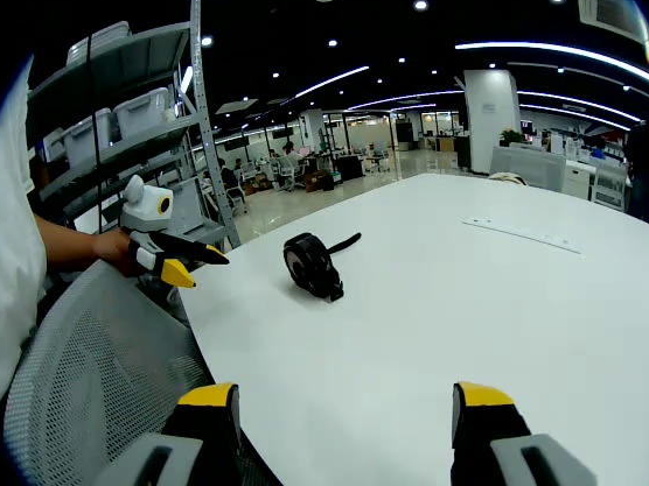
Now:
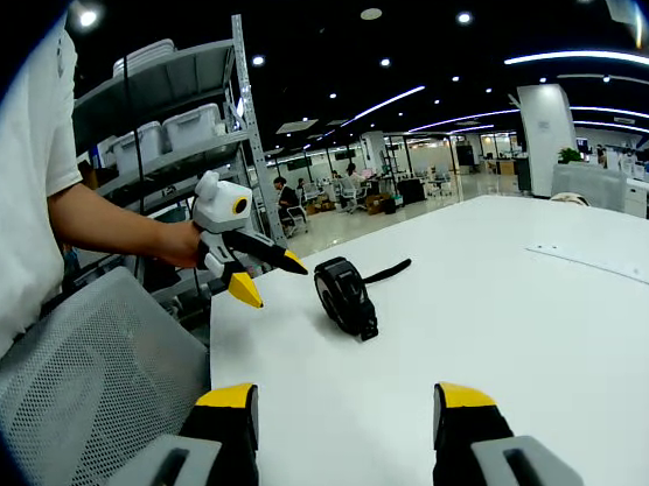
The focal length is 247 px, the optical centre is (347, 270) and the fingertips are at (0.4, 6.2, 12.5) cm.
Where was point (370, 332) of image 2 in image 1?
[338, 293]
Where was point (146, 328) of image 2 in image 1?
[132, 315]
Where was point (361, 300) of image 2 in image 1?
[327, 268]
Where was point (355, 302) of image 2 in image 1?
[323, 270]
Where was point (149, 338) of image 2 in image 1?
[137, 325]
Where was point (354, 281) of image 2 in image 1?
[322, 252]
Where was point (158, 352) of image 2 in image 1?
[151, 334]
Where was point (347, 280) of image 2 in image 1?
[316, 251]
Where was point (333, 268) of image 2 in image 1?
[303, 242]
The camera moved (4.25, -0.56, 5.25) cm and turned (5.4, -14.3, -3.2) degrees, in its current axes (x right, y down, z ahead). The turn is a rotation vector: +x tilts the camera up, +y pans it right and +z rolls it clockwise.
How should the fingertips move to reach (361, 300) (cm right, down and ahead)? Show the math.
In image 1: (327, 268)
Lens distortion: small
Without the rotation = (327, 268) rotated by (-5.4, 14.3, 3.2) degrees = (389, 292)
Parallax in x = 389 - 361 = 28 px
Pixels from centre = 389 - 347 = 42 px
Depth = (focal length * move right - pixels from centre * move ahead) / parallax = (247 * 4.25 - 42 * 5.25) / 28 = (1049.75 - 220.5) / 28 = 829.25 / 28 = 29.6 cm
Right of the camera = (x - centre x) * depth / focal length = (361 - 347) * 29.6 / 247 = 1.7 cm
Down from the camera = (y - centre y) * depth / focal length = (300 - 270) * 29.6 / 247 = 3.6 cm
From the fingertips = (right, down, depth) - fingertips = (1.7, 3.6, 29.6) - (0.4, 6.2, 12.5) = (1.3, -2.6, 17.1) cm
Would closing now pinch that exact spot? no
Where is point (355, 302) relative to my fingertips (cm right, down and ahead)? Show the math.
In image 1: (323, 270)
Lens distortion: small
Without the rotation = (323, 270) rotated by (-5.4, 14.3, 3.2) degrees = (384, 294)
Parallax in x = 384 - 355 = 29 px
Pixels from centre = 384 - 347 = 37 px
Depth = (focal length * move right - pixels from centre * move ahead) / parallax = (247 * 4.25 - 37 * 5.25) / 29 = (1049.75 - 194.25) / 29 = 855.5 / 29 = 29.5 cm
Right of the camera = (x - centre x) * depth / focal length = (355 - 347) * 29.5 / 247 = 1.0 cm
Down from the camera = (y - centre y) * depth / focal length = (302 - 270) * 29.5 / 247 = 3.8 cm
From the fingertips = (right, down, depth) - fingertips = (1.0, 3.8, 29.5) - (0.4, 6.2, 12.5) = (0.6, -2.4, 17.0) cm
Would closing now pinch that exact spot? no
